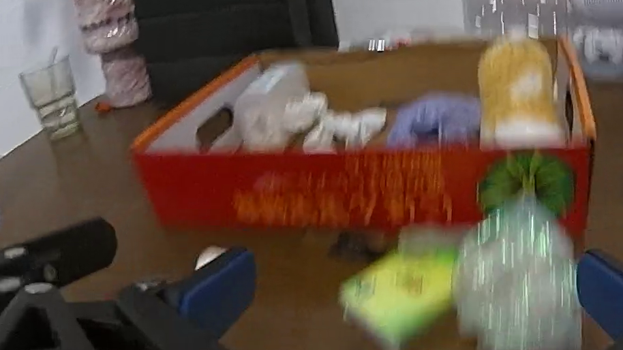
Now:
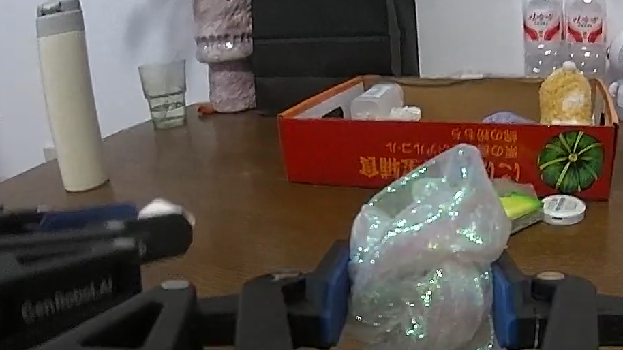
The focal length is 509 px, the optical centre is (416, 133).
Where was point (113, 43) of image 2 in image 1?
[14, 37]
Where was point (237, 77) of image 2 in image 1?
[129, 65]
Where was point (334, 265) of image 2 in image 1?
on the gripper
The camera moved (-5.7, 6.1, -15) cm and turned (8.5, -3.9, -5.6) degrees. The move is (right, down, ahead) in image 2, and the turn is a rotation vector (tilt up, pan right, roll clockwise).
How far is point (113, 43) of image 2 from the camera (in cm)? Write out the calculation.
Same point in image 1: (14, 37)
Lens distortion: too large to triangulate
Estimated depth ≈ 107.9 cm
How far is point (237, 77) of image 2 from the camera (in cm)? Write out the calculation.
Same point in image 1: (129, 65)
Lens distortion: too large to triangulate
Estimated depth ≈ 85.4 cm
